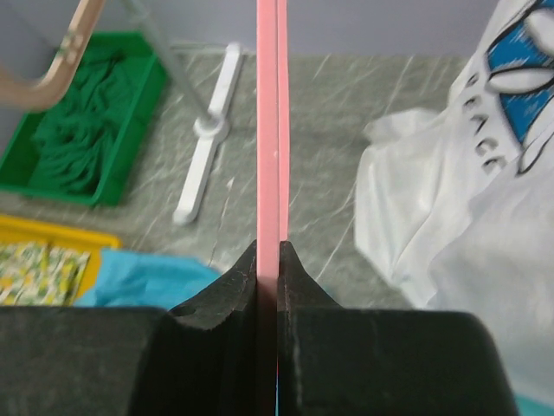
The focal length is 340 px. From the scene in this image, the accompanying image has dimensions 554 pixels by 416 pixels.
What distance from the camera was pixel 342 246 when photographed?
50.9 cm

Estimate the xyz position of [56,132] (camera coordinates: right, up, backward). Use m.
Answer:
(-0.412, 0.134, -0.610)

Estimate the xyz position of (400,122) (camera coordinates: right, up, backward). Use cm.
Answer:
(18.7, 13.4, -54.2)

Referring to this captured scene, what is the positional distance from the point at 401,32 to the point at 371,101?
0.125 meters

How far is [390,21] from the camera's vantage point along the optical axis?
56.1 centimetres

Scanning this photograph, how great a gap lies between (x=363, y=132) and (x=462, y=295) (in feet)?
1.204

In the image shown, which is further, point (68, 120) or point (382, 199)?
point (68, 120)

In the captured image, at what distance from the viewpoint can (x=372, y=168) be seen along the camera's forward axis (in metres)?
0.515

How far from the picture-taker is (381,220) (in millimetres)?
491

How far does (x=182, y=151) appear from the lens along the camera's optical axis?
2.064 feet

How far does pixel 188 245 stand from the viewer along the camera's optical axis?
55.9 cm

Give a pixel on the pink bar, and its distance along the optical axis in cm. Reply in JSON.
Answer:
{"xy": [271, 130], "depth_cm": 10.9}

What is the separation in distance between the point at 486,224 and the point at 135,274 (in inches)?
18.00

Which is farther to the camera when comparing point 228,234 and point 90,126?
point 90,126

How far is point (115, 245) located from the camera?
516mm

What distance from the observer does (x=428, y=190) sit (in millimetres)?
483

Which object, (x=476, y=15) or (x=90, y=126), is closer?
(x=476, y=15)

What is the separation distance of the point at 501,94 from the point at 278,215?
1.399ft
